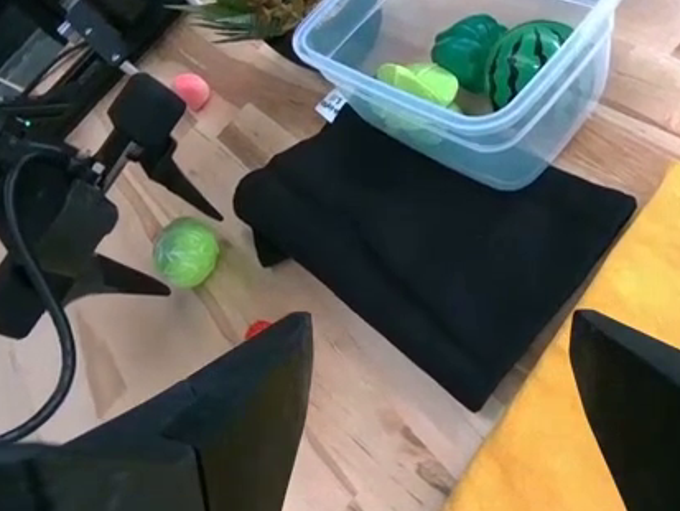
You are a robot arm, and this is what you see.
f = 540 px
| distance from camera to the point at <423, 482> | 0.277 meters |
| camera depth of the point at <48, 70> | 0.750 meters |
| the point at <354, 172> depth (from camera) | 0.368 meters |
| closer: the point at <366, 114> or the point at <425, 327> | The point at <425, 327> |
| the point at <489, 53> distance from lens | 0.297 meters |
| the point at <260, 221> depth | 0.383 meters |
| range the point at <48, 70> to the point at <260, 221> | 0.545 meters |
